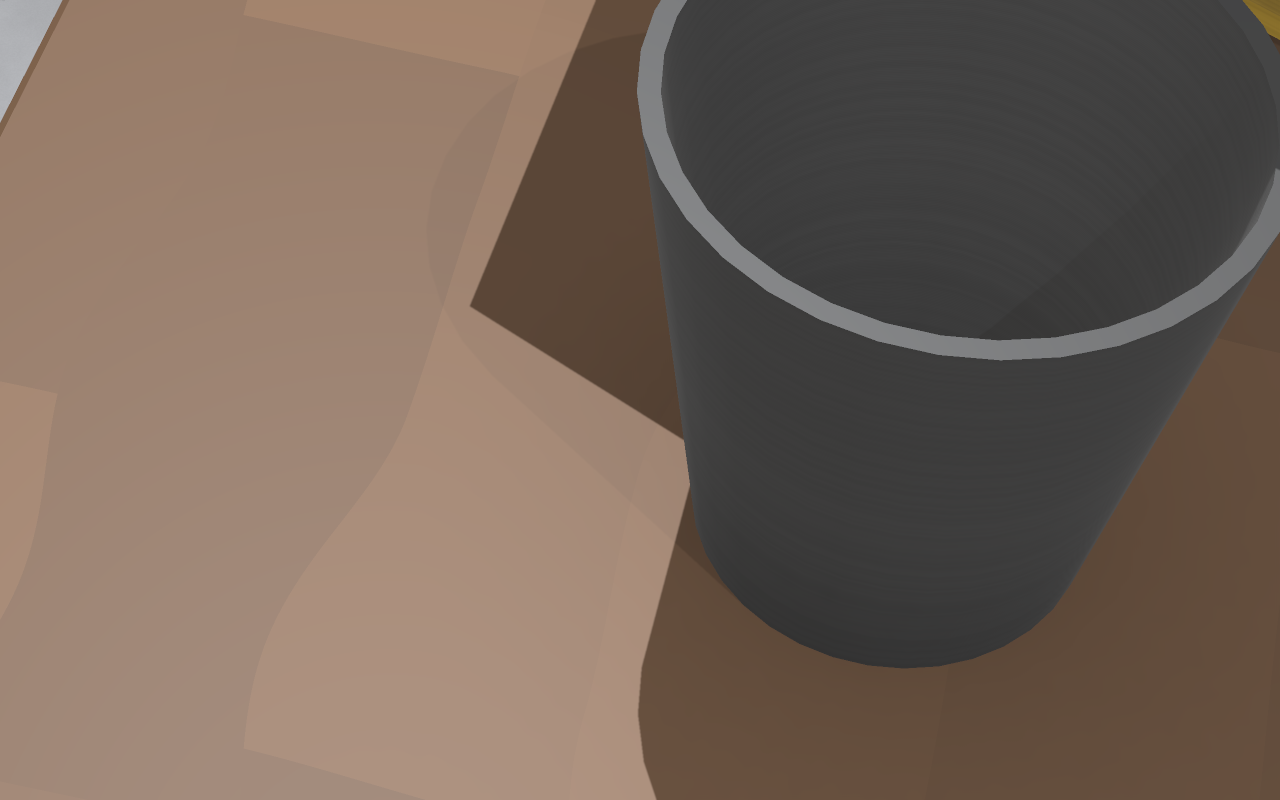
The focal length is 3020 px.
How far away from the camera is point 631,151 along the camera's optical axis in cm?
48.8

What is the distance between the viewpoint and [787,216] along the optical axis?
0.435 meters

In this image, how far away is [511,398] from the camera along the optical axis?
45.6cm

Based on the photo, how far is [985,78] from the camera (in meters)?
0.424

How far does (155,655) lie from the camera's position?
424 mm

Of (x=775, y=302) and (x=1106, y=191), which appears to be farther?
(x=1106, y=191)

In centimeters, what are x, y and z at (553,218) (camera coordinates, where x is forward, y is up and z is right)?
(47.8, 2.9, -1.4)

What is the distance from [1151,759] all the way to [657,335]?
10.1 centimetres

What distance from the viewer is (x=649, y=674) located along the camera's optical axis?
42.7cm

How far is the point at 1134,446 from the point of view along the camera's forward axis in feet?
1.282

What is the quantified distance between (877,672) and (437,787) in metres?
0.065

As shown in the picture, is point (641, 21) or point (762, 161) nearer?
point (762, 161)

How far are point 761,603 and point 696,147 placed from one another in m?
0.068

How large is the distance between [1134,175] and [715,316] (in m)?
0.075

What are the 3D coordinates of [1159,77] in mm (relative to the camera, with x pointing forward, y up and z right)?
(407, 43, 70)

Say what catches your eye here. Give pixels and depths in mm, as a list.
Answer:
- cup [944, 231]: 444 mm

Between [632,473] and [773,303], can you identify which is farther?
[632,473]

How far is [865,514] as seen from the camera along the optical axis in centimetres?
39.2
